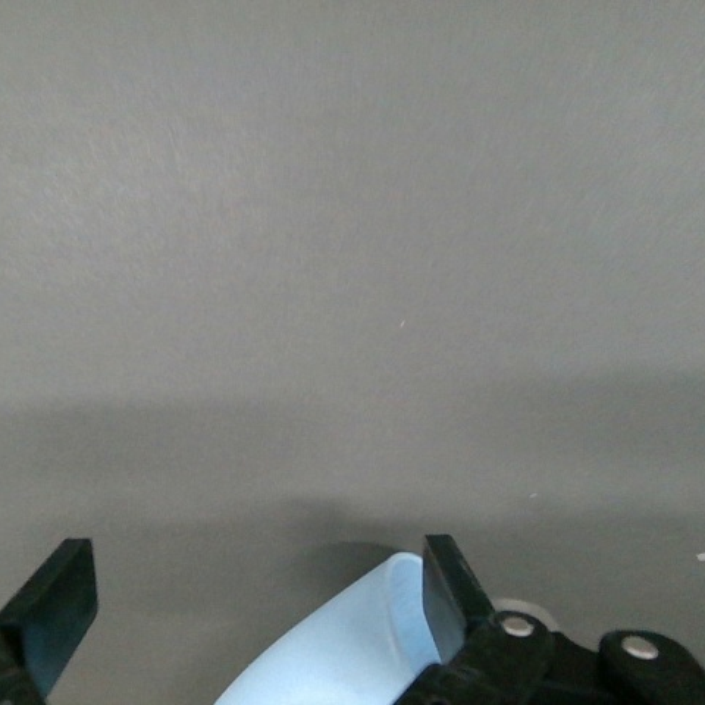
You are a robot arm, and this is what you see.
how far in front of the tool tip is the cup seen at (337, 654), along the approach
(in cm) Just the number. 1.5
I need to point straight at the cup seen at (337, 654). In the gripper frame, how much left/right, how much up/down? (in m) right by 0.023, then down by 0.034
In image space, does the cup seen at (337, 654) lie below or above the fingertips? below
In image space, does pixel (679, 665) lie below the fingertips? yes
